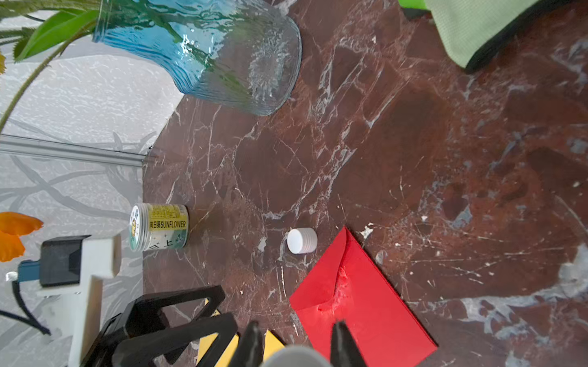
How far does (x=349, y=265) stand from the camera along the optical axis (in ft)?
0.83

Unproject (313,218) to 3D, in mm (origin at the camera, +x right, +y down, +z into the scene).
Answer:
(21, 35, 294)

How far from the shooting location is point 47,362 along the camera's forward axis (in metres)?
0.61

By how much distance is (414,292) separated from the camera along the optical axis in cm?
21.1

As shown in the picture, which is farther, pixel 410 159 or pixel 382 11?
pixel 382 11

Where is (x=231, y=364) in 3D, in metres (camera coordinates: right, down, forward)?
(-0.016, 0.044, 0.073)

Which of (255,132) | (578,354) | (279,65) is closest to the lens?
(578,354)

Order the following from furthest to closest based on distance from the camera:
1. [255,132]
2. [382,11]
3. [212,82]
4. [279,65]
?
[255,132] → [279,65] → [212,82] → [382,11]

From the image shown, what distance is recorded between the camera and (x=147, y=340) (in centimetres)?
18.9

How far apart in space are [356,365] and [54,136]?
3.003 feet

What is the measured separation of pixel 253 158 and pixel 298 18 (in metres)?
0.18

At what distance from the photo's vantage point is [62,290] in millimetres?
198

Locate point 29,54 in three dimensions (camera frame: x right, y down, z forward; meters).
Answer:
(-0.224, -0.102, 0.230)

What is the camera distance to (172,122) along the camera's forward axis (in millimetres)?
660

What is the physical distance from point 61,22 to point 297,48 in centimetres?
22.0

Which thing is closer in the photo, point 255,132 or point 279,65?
point 279,65

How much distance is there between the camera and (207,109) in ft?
1.70

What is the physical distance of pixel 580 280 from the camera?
0.15m

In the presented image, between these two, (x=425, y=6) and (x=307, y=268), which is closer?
(x=425, y=6)

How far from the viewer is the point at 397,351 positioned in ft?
0.71

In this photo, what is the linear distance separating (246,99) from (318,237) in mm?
169

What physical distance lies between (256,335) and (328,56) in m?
0.28

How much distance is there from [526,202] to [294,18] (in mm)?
305
